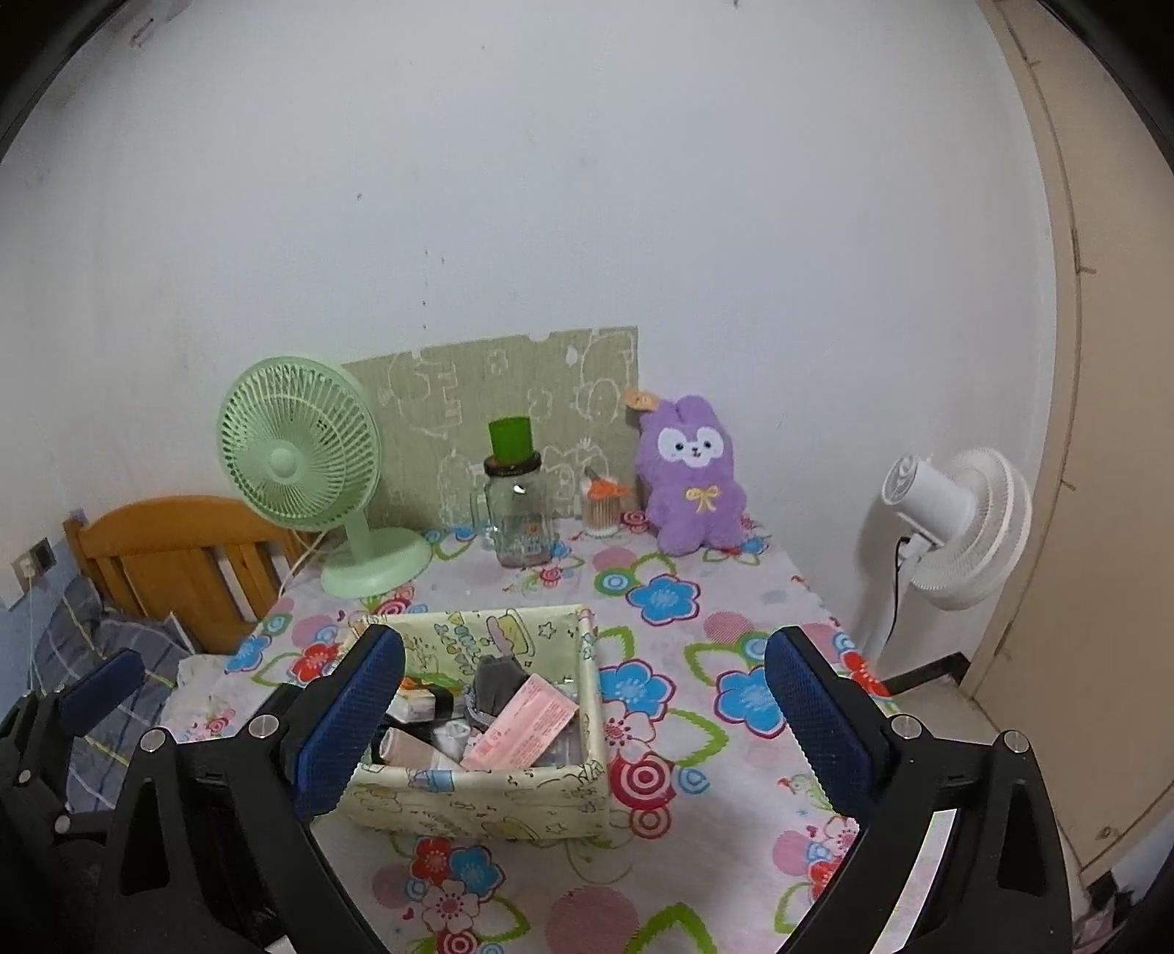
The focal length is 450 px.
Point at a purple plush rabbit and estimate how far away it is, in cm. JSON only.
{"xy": [687, 452], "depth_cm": 58.3}
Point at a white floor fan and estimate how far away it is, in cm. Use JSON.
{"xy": [968, 511], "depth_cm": 53.6}
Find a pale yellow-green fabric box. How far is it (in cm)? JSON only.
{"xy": [552, 641], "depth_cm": 35.0}
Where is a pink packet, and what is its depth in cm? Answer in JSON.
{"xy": [540, 710], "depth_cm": 28.1}
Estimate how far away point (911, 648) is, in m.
0.969
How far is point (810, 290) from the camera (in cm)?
59.0
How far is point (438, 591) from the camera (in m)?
0.550
